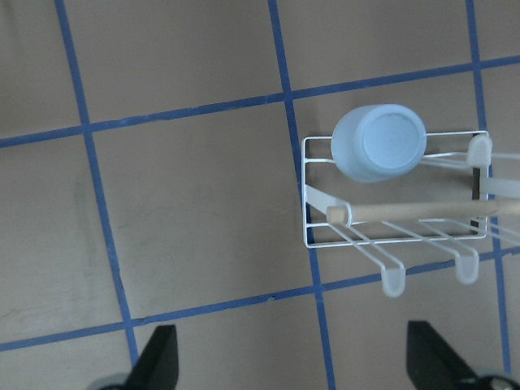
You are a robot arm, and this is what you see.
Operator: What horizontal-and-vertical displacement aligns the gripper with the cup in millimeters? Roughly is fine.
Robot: 80 mm right / 82 mm up
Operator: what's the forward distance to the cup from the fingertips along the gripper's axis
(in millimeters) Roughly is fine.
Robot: 149 mm
